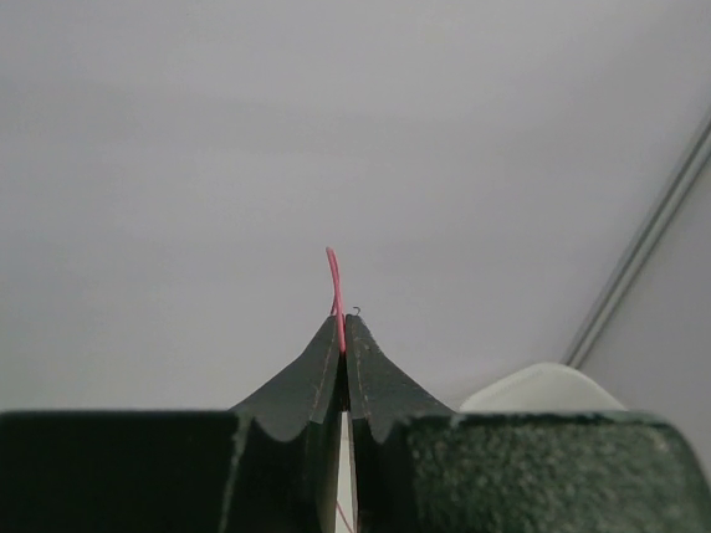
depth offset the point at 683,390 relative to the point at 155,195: 31.2 cm.
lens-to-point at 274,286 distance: 60.2 cm.
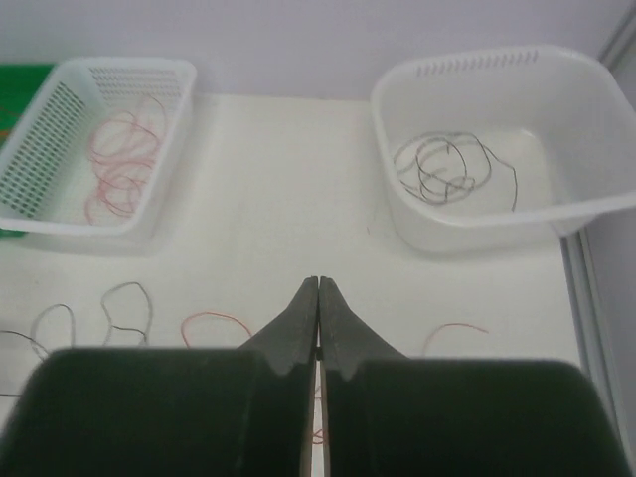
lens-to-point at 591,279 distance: 58.0 cm.
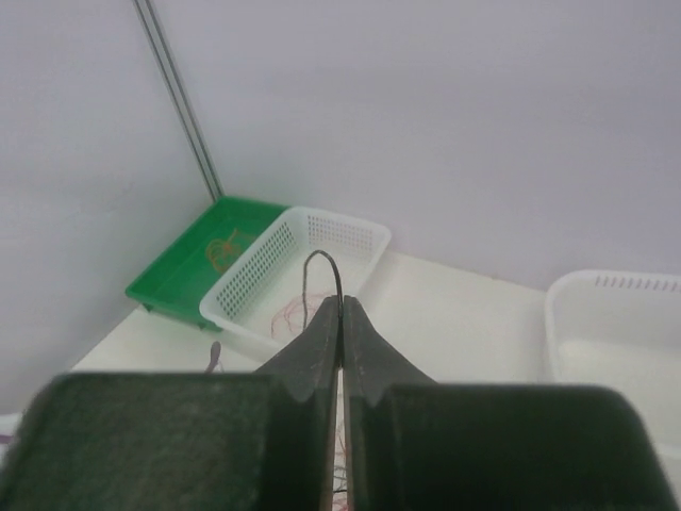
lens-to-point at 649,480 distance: 2.8 cm.
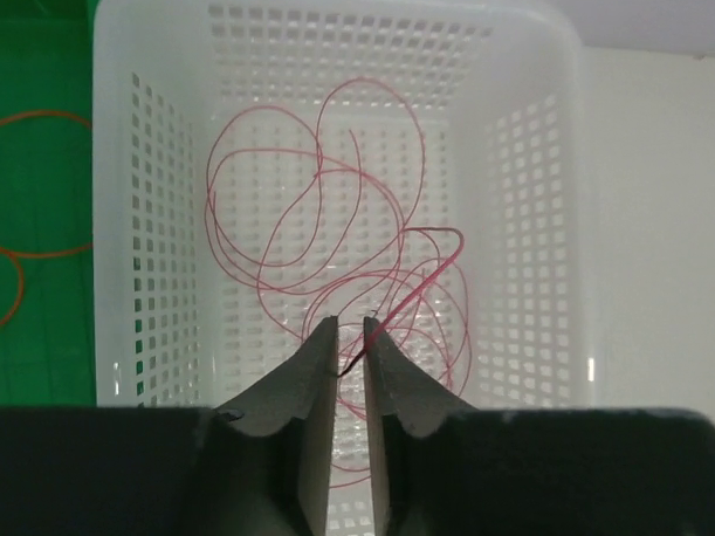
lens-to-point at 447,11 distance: 26.3 cm.
